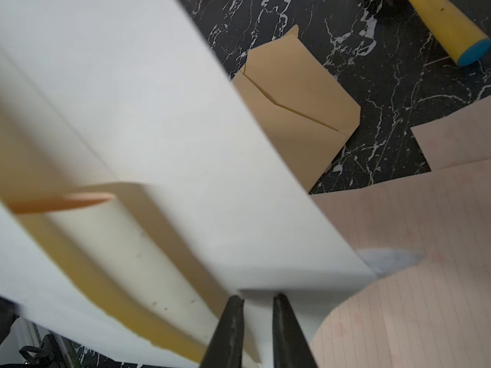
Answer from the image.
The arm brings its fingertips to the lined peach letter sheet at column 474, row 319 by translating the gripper 14.2 centimetres to the right, 7.3 centimetres down and 4.5 centimetres forward.
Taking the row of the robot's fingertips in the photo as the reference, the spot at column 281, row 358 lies below it.
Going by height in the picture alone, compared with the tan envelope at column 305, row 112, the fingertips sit lower.
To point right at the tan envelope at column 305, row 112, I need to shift 5.3 centimetres to the right and 0.3 centimetres up.
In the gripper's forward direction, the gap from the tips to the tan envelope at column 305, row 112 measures 22.9 centimetres.
